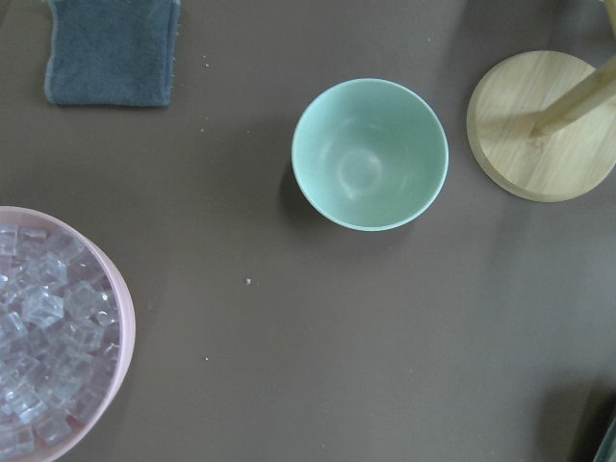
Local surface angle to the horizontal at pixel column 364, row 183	0°
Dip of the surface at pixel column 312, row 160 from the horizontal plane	59°
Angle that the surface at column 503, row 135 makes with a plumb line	89°
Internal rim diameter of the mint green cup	0.12 m
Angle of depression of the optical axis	83°
